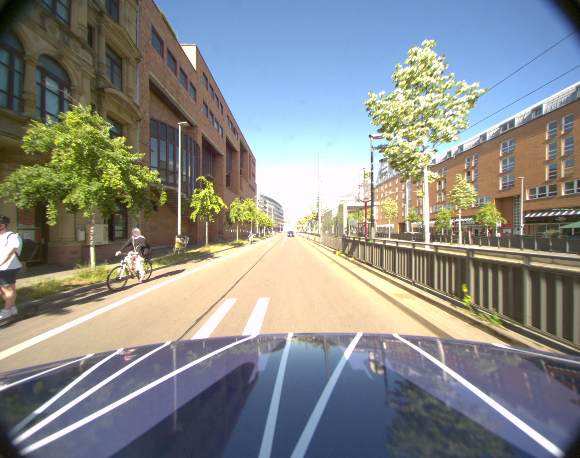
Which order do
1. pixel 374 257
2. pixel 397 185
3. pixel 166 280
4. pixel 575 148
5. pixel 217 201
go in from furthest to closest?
1. pixel 397 185
2. pixel 575 148
3. pixel 217 201
4. pixel 166 280
5. pixel 374 257

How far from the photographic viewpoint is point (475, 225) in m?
37.7

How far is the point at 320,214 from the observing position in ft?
71.6

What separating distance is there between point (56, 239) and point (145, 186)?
4866mm

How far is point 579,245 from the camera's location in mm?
9996

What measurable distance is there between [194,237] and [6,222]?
1494cm

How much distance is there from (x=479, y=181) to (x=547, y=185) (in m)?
10.3

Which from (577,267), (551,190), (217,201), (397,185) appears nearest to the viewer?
(577,267)

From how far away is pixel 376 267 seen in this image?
6.23 m

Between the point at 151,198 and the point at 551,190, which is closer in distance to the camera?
the point at 151,198

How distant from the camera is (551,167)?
93.0ft

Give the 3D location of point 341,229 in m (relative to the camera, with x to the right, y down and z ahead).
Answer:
(2.87, -0.10, 11.66)

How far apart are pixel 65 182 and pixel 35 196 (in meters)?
0.90

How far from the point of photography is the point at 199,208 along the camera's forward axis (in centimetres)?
1599

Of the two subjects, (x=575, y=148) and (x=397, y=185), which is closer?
(x=575, y=148)

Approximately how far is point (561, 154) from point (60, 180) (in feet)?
153

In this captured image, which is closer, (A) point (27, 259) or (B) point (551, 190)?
(A) point (27, 259)

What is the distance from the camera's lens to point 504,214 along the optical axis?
112 feet

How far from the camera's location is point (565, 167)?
27.2 m

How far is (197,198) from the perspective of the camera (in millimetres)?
16156

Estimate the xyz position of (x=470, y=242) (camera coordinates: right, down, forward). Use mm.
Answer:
(14186, 900, 16083)

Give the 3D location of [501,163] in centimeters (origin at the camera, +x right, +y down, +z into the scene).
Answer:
(3459, -1115, 3348)

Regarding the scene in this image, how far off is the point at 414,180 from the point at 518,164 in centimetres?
4151
